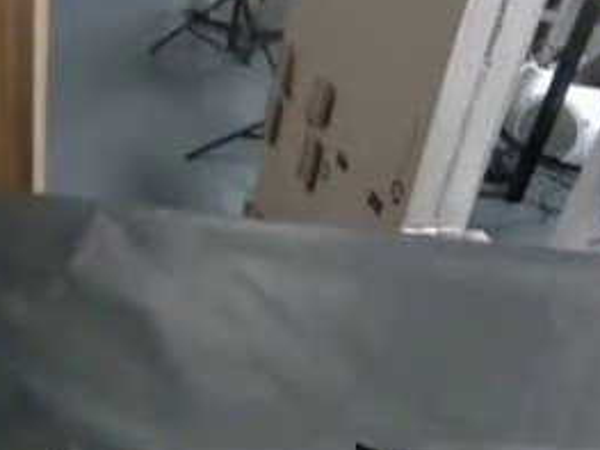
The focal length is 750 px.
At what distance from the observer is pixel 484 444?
29.6 cm

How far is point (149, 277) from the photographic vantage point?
34.1cm

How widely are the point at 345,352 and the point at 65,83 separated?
257.2cm

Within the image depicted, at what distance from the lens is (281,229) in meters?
0.404

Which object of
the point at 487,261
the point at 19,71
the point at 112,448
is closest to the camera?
the point at 112,448

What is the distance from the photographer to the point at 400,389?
12.31 inches

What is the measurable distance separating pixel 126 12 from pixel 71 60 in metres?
0.784

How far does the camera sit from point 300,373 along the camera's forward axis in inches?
12.06

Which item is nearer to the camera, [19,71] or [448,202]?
[19,71]

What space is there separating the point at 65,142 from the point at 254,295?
6.804 feet

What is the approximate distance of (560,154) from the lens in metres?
2.844

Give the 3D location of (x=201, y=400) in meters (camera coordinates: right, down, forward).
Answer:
(-0.038, 0.067, 0.280)

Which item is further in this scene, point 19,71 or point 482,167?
point 482,167

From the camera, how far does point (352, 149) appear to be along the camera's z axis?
134.6cm

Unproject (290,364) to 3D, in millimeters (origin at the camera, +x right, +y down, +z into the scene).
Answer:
(-4, 58, 311)

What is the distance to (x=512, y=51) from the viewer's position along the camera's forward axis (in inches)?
42.09

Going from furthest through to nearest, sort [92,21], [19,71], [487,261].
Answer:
[92,21] → [19,71] → [487,261]

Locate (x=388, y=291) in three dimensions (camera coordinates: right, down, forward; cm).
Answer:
(4.2, 3.3, 37.4)

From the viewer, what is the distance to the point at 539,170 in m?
2.804

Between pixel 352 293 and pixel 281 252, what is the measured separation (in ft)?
0.142

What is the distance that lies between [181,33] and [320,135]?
2151 millimetres

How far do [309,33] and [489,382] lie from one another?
128.7cm
